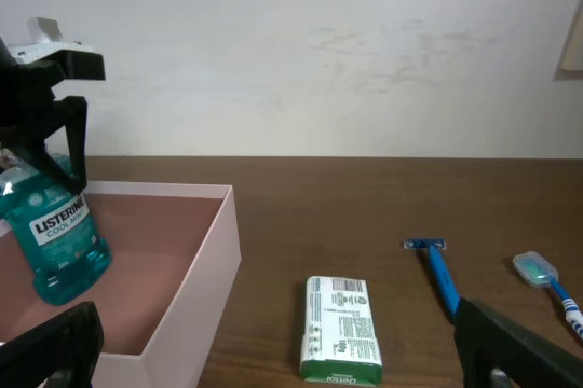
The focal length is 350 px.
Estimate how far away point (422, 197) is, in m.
0.483
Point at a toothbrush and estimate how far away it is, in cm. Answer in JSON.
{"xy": [539, 274], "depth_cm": 32.5}
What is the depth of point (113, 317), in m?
0.323
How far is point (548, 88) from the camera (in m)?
0.525
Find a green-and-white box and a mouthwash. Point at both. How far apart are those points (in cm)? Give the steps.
Green-and-white box: at (340, 350), depth ≈ 24.7 cm
Mouthwash: at (45, 213), depth ≈ 29.4 cm
Offset across the image ≈ 25.7 cm
Depth offset = 29.4 − 24.7 = 4.7 cm
Straight-line distance = √(offset across the image² + depth offset²) = √(25.7² + 4.7²) = 26.1 cm
